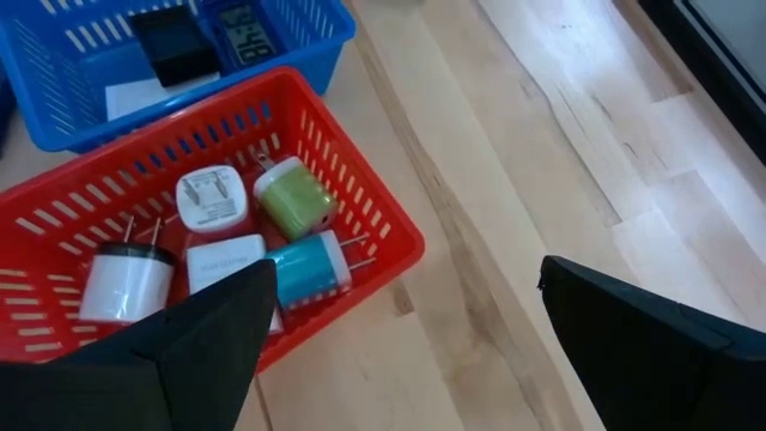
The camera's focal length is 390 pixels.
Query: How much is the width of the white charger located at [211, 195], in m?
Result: ~0.031m
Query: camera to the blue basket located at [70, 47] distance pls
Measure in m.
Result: ~0.224m
